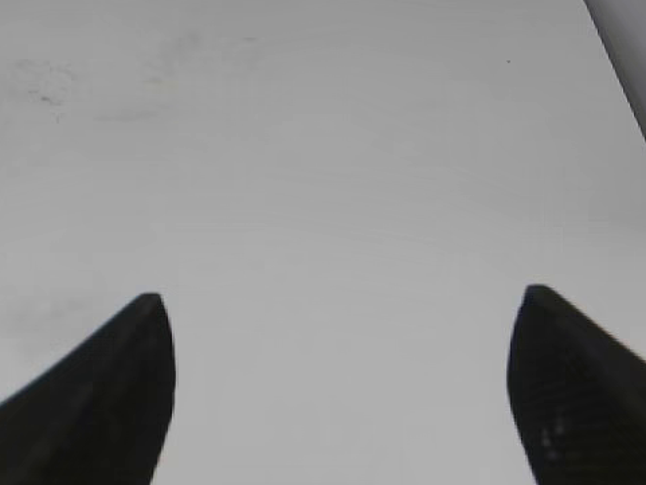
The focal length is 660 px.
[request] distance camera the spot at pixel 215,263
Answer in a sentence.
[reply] Its depth is about 36.9 cm.
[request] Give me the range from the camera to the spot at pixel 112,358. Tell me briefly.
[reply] Around 9.5 cm.
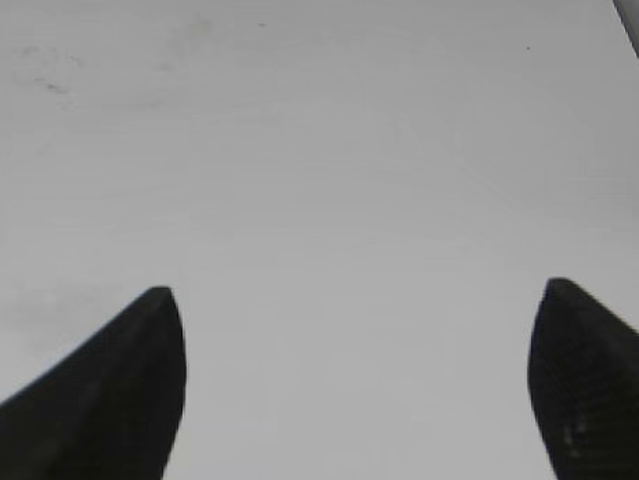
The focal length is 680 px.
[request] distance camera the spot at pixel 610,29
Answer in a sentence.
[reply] Its depth is about 50.6 cm.
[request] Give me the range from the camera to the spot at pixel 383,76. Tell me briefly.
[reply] Around 46.0 cm.
